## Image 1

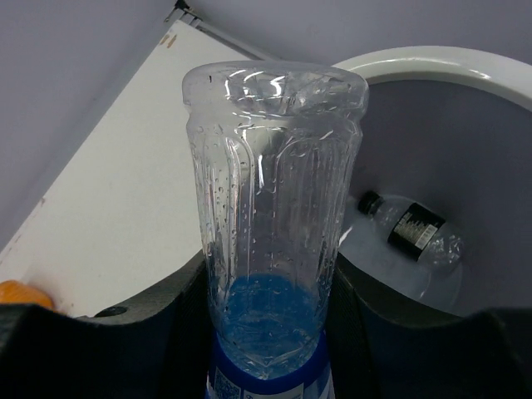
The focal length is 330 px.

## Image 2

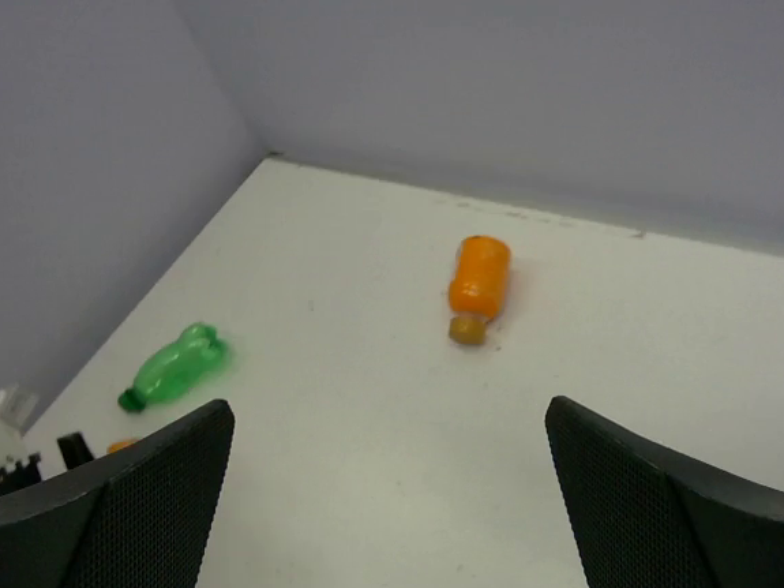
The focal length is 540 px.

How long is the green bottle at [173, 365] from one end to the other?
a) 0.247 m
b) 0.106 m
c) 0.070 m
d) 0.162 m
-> d
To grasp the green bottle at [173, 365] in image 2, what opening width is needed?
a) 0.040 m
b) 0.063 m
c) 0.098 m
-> b
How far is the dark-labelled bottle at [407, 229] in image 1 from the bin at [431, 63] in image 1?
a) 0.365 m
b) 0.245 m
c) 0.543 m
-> b
